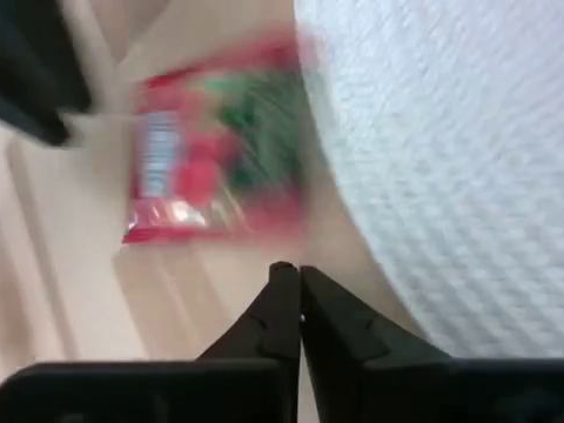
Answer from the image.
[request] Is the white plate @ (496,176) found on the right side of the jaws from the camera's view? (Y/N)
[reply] Y.
